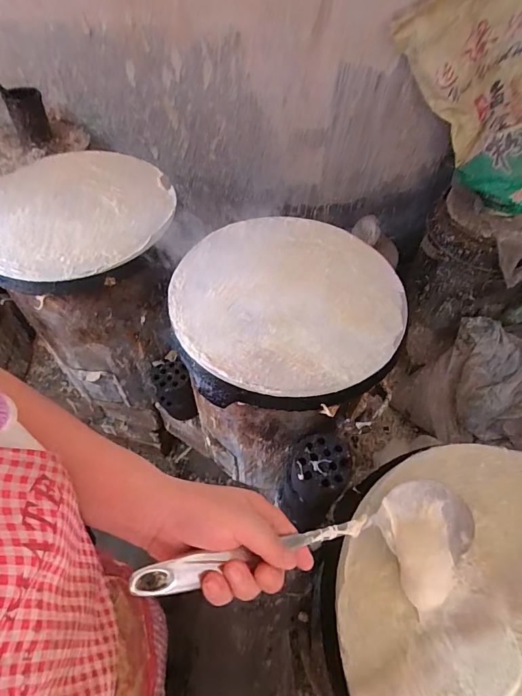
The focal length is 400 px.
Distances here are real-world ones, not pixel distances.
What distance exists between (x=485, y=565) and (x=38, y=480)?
451 mm

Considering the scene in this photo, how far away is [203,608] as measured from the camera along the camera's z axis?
1.238 meters

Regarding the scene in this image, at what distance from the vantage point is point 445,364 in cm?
152.9

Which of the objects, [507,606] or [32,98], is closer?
[507,606]

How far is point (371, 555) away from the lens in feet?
1.469

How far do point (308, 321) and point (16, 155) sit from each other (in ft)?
3.236

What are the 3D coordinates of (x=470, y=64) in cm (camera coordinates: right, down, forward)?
(61.6, -83.3, 118.5)

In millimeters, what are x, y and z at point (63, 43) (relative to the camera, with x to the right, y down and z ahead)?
(-517, -797, 1053)

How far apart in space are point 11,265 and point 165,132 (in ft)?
2.662

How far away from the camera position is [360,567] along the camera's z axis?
44.1cm

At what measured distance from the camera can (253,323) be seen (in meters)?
0.618

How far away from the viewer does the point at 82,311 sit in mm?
769

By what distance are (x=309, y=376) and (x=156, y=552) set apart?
1.094ft

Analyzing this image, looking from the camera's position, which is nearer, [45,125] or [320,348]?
[320,348]

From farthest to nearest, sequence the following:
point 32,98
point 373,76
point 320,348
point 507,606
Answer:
point 373,76 → point 32,98 → point 320,348 → point 507,606

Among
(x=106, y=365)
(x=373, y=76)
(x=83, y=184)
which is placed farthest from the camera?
(x=373, y=76)

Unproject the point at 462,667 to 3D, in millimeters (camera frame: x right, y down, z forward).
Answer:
(192, 305, 384)

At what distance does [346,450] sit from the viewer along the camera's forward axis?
684mm

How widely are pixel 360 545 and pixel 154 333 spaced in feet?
2.088

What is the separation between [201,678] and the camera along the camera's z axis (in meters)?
1.080

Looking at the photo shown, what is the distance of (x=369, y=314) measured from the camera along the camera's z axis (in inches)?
25.21

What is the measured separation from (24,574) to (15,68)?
1356 mm

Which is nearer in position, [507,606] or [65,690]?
[65,690]
